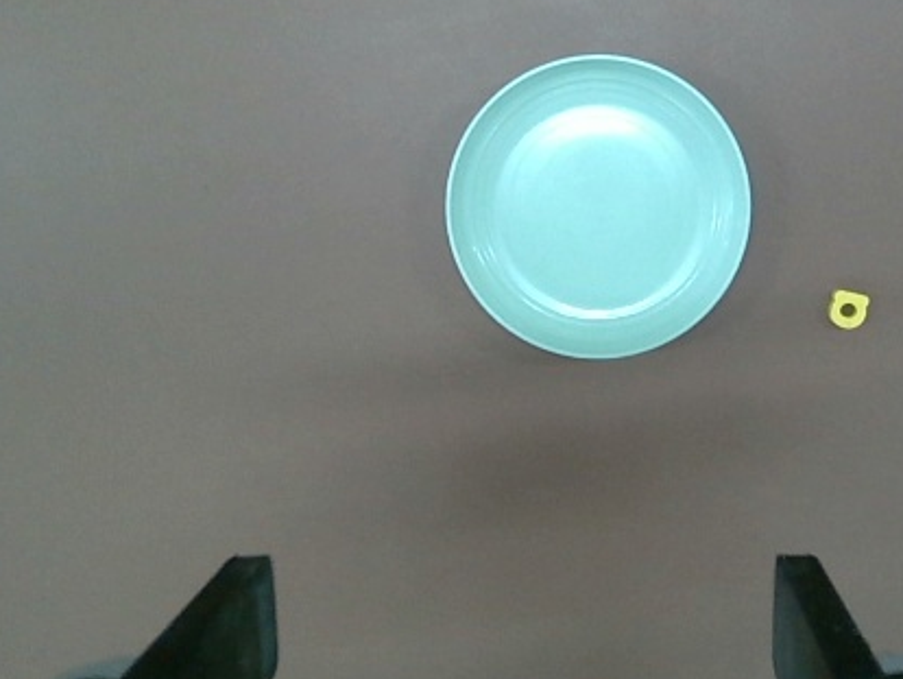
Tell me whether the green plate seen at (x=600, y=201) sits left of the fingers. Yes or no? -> no
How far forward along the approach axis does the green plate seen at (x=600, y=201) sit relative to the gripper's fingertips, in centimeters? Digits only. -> 40.7
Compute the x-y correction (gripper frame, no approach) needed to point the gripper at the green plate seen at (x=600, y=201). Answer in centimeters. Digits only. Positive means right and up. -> (2.3, 6.1)
